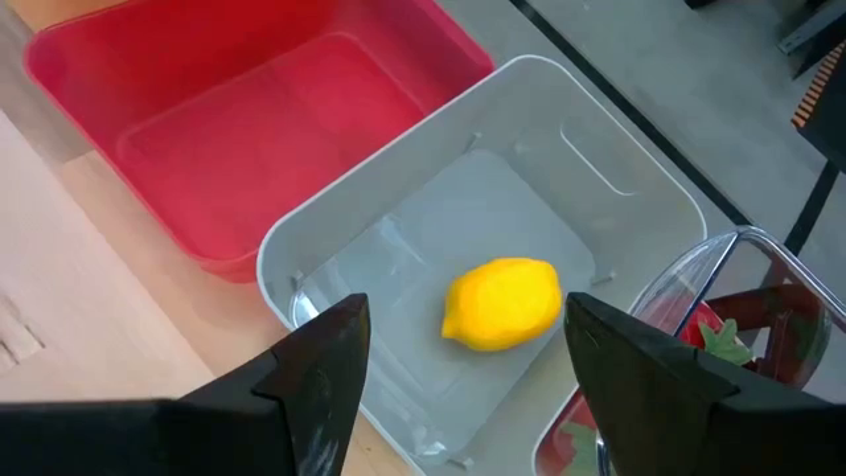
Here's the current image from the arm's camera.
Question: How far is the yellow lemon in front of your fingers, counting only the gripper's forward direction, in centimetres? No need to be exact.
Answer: 9

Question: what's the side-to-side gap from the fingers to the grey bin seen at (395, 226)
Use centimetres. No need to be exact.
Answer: left: 3

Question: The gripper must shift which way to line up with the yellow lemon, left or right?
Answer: right

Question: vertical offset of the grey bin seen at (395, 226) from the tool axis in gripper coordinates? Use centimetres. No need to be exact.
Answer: down: 3

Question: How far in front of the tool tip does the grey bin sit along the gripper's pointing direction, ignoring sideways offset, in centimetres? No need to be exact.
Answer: 15

